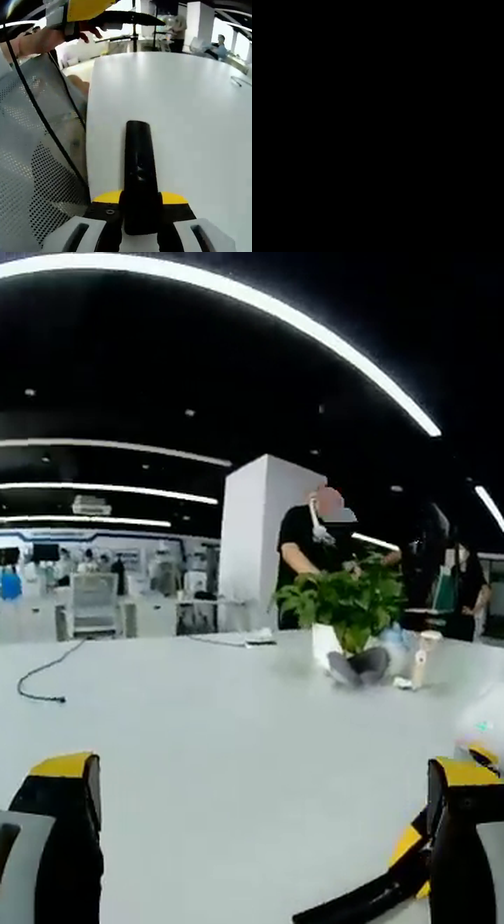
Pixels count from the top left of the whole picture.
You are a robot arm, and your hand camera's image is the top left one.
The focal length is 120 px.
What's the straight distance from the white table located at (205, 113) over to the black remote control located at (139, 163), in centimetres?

approx. 18.5 cm

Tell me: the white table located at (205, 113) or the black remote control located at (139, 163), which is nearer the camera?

the black remote control

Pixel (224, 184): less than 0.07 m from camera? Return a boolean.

false

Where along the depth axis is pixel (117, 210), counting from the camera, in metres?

approx. 0.067 m

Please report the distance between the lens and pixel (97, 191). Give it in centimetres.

approx. 12.4 cm

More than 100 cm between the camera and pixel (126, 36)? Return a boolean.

false

